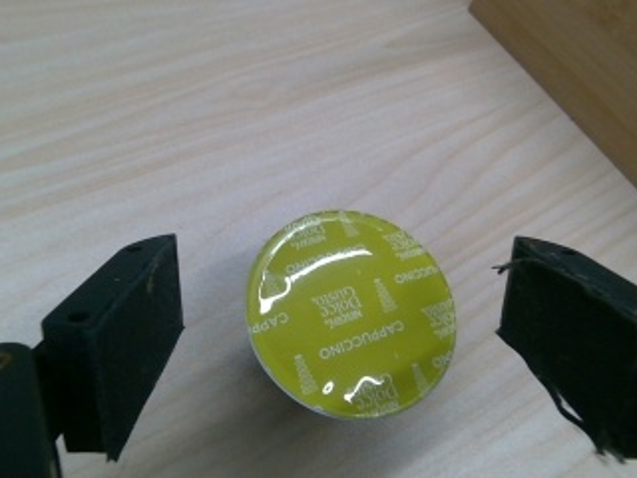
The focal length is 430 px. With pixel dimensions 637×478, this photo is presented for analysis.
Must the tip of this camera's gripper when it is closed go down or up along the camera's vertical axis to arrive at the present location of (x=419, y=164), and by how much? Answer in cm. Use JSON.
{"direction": "up", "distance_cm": 3.7}

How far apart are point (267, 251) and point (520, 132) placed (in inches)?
5.95

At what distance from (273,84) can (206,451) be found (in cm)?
14.3

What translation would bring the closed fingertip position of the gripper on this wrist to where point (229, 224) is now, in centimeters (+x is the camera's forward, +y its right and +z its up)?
(3.7, -3.7, 1.2)

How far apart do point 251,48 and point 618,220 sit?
176mm

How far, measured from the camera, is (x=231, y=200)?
0.154 m

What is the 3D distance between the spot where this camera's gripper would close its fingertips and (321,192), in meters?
0.057

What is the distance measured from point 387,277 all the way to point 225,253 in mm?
59

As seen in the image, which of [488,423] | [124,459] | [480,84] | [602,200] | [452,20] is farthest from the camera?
[452,20]

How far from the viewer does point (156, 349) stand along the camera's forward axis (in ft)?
0.271

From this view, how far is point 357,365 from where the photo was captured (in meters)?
0.099

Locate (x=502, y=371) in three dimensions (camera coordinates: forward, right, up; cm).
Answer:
(14.5, 6.1, -4.4)

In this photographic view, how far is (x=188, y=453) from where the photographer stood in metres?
0.115

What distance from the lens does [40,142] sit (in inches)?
5.87

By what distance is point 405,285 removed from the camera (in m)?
0.111

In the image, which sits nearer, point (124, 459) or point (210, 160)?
point (124, 459)

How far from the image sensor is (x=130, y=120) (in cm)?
16.1

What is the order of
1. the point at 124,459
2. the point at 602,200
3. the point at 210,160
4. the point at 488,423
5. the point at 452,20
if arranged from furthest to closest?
the point at 452,20, the point at 602,200, the point at 210,160, the point at 488,423, the point at 124,459

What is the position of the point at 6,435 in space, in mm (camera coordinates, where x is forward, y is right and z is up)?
(48, -36, -23)

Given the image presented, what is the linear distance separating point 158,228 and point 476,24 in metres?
0.202

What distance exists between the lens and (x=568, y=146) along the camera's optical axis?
20.4 centimetres

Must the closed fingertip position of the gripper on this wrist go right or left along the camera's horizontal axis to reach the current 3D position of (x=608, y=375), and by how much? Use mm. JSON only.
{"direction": "right", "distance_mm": 40}

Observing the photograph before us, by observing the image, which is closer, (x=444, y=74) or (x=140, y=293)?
(x=140, y=293)

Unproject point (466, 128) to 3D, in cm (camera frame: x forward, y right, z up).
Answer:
(19.6, 6.7, 5.0)

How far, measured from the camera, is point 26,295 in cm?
12.5

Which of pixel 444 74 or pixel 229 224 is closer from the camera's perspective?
pixel 229 224

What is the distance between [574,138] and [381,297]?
15.8cm
